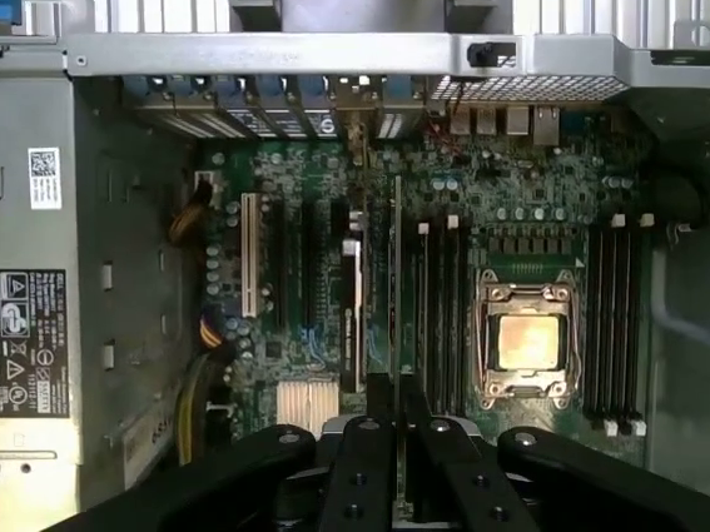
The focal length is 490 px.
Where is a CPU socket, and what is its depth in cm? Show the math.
Pixel: (527, 322)
Edges: (526, 285), (528, 398)
Size in pixels = sqrt((528 - 526)^2 + (398 - 285)^2) = 113 px
Actual size ≈ 8.2 cm
Distance from the camera = focal length * actual size / size in pixels = 490 * 8.2 / 113 = 35.6 cm
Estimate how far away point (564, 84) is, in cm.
24.2
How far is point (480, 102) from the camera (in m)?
0.31
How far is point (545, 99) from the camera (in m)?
0.31
